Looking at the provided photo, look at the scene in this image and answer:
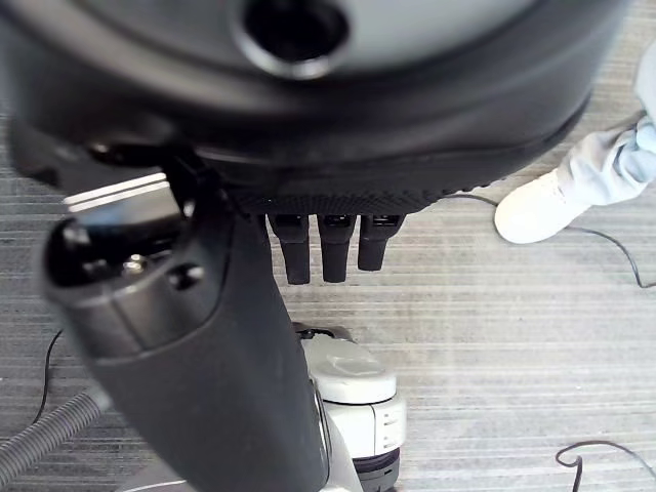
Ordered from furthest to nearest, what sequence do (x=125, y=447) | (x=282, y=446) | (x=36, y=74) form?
(x=125, y=447)
(x=282, y=446)
(x=36, y=74)

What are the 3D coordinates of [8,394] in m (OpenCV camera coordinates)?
(-0.606, 0.261, 0.579)

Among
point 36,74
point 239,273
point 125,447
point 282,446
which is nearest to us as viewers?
point 36,74

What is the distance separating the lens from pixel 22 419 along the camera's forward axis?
0.572m

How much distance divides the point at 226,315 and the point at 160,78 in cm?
4.1

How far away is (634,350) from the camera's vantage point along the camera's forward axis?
0.599 meters

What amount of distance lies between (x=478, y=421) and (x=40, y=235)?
3.080 feet

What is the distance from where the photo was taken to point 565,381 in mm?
598

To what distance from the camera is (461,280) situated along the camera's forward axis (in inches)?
24.21

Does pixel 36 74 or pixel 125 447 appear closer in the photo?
pixel 36 74

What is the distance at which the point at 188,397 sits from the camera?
6.2 cm

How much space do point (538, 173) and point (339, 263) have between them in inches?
25.38

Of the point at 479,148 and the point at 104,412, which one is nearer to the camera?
the point at 479,148

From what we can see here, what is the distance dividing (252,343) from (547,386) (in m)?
0.726

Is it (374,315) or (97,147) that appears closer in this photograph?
(97,147)

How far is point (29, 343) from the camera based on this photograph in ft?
1.940

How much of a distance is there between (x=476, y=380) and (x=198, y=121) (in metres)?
0.685

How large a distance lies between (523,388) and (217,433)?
0.698 meters

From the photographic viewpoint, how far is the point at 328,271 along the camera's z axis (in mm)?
185

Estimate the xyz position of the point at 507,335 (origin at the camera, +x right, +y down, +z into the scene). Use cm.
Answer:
(35.2, 15.4, 60.6)

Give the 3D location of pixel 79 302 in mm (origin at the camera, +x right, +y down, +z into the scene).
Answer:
(-39, 7, 49)

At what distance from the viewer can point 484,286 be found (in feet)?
2.013

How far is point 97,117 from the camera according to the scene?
46 mm
